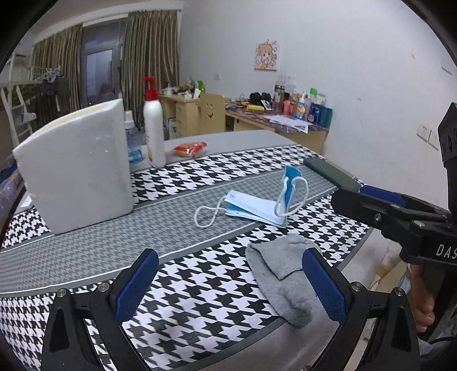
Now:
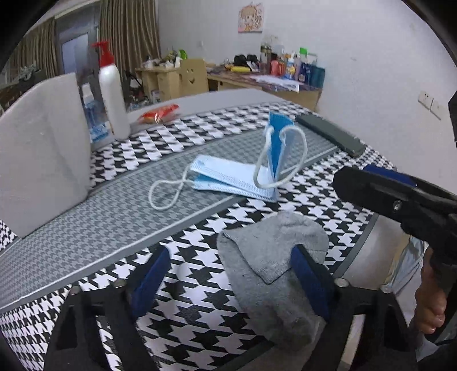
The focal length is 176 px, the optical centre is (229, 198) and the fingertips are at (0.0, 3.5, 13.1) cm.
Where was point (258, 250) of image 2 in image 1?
[274, 257]
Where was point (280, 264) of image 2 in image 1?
[289, 266]
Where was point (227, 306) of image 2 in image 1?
[251, 295]
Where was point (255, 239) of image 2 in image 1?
[272, 250]
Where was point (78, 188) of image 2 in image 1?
[128, 202]
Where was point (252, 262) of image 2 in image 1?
[270, 265]
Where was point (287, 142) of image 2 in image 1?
[296, 187]
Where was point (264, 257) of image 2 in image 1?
[278, 261]
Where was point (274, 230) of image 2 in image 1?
[284, 245]
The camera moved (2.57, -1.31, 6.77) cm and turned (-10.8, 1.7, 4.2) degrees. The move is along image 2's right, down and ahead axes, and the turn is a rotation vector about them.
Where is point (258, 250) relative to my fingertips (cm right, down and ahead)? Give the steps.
In image 1: (274, 257)
Lens distortion: small
With the camera's turn undone = (274, 257) rotated by (10.8, -1.7, -4.2) degrees = (270, 219)
Disparity in y = 219 - 250 = -31 px
Pixels from centre = 219 - 198 = 21 px
Depth = (focal length · move down - pixels from centre · move ahead) / disparity = (176 · (-1.31) - 21 · 6.77) / (-31) = (-230.56 - 142.17) / (-31) = -372.73 / (-31) = 12.0 cm
Right of the camera ≈ 2.0 cm
Down from the camera ≈ 3.7 cm
From the fingertips = (right, down, depth) - fingertips = (2.0, 3.7, 12.0) - (0.0, 3.5, 13.1) = (2.0, 0.2, -1.1) cm
Would closing now pinch that exact spot? maybe
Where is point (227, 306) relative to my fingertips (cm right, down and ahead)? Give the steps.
In image 1: (251, 295)
Lens distortion: large, but it has little effect on this depth
With the camera's turn undone = (251, 295) rotated by (10.8, -1.7, -4.2) degrees = (250, 254)
Disparity in y = 254 - 306 = -52 px
Pixels from centre = 254 - 198 = 56 px
Depth = (focal length · move down - pixels from centre · move ahead) / disparity = (176 · (-1.31) - 56 · 6.77) / (-52) = (-230.56 - 379.12) / (-52) = -609.68 / (-52) = 11.7 cm
Right of the camera ≈ -0.2 cm
Down from the camera ≈ 8.3 cm
From the fingertips = (right, down, depth) - fingertips = (-0.2, 8.3, 11.7) - (0.0, 3.5, 13.1) = (-0.2, 4.8, -1.4) cm
Would closing now pinch that exact spot? no
